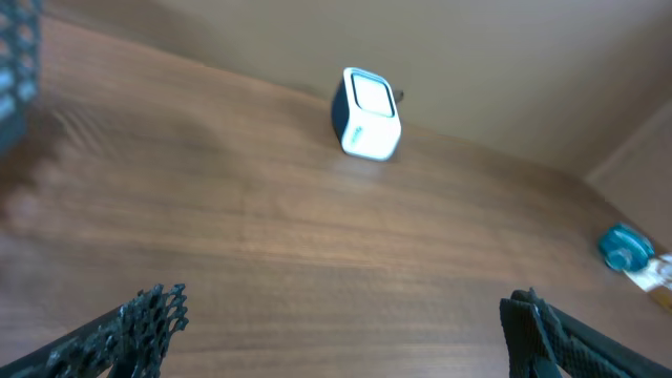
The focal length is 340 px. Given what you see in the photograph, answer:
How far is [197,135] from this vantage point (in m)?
0.397

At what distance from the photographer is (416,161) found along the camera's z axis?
0.589m

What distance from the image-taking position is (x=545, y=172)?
2.828 feet

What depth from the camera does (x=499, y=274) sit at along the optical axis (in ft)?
1.416

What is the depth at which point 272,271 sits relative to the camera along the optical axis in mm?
296

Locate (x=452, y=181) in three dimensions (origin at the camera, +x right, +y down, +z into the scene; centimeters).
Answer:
(19.9, -1.5, 58.8)

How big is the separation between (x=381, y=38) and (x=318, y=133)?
8.52 inches

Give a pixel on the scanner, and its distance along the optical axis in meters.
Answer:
(368, 113), 0.489 meters

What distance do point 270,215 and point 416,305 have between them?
0.557 ft

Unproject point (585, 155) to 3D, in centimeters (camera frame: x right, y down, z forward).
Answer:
(67.1, -9.1, 91.0)

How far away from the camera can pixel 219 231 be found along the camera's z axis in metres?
0.306

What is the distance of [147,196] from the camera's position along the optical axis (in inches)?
11.90

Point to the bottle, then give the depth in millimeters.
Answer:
[625, 249], 581 millimeters

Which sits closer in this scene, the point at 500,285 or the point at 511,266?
the point at 500,285

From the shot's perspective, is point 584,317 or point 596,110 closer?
point 584,317

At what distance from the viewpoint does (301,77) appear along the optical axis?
604mm

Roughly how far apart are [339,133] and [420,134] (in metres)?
0.247

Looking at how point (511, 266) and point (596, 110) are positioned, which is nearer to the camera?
point (511, 266)

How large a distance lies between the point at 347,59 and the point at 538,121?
50.0cm
